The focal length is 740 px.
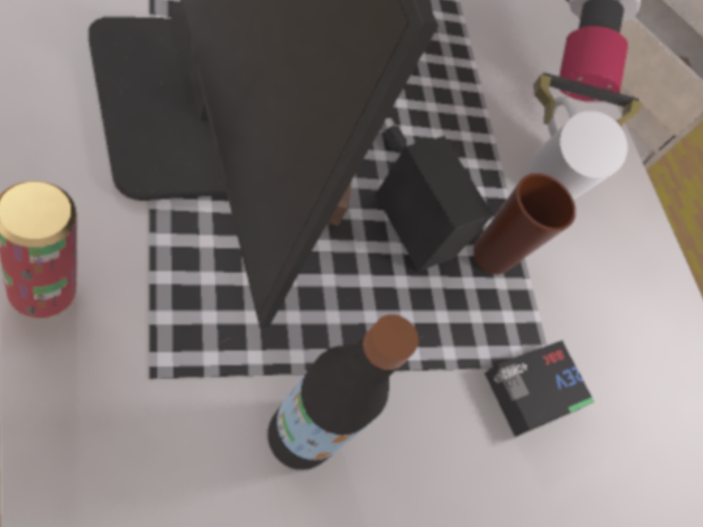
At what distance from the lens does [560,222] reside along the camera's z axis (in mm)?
721

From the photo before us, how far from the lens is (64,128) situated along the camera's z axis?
2.333 ft

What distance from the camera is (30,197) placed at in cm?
52.6

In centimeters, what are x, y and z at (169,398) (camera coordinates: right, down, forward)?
(-15.0, 11.1, 62.7)

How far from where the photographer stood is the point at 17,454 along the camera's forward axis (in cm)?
57.5

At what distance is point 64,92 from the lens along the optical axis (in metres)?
0.729

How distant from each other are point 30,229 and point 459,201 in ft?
1.210

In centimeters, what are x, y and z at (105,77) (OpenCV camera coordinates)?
(-24.1, -18.3, 73.7)

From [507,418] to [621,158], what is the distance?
29.2 cm

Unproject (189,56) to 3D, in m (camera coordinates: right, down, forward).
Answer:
(-0.169, -0.216, 0.780)

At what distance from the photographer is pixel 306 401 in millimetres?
529

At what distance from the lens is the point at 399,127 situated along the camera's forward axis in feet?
2.755

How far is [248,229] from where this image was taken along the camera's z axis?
0.591m

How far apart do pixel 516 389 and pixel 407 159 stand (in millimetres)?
242

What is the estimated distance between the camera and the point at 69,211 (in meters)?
0.530
